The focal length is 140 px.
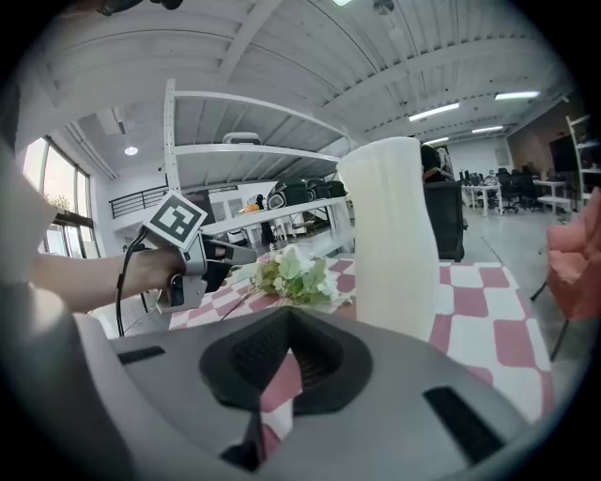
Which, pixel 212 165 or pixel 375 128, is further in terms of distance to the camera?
pixel 375 128

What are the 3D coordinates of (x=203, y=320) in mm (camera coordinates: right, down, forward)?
(-250, 227, 326)

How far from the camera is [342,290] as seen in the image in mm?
324

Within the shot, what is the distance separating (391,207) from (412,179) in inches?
1.09

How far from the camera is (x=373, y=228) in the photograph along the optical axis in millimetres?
107

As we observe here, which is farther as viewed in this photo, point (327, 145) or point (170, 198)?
point (327, 145)

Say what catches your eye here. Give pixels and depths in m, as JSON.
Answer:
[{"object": "vase", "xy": [389, 235], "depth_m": 0.097}]

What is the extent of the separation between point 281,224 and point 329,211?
240.5cm

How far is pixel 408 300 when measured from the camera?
0.307 ft

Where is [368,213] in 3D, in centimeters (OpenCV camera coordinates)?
(6.2, -2.1, 10.8)

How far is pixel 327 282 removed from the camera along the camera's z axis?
0.270m

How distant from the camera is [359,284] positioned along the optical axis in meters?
0.136

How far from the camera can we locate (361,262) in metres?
0.128

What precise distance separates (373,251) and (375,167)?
0.220ft

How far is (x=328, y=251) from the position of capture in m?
1.164

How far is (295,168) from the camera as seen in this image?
135.0 centimetres

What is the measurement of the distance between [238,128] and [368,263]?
1.443 m

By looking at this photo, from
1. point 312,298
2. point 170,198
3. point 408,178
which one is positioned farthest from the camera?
point 312,298
